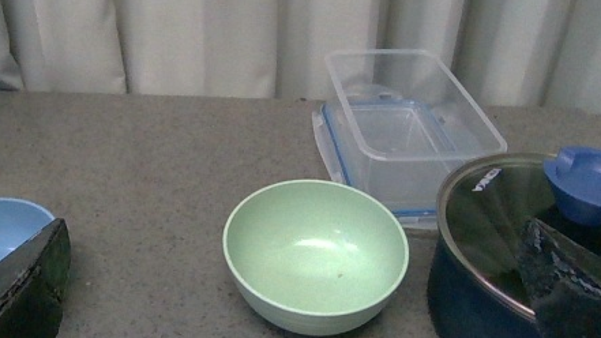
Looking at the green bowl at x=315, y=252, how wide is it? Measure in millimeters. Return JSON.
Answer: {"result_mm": 129}
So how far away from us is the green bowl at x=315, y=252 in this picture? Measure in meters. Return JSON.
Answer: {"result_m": 0.442}
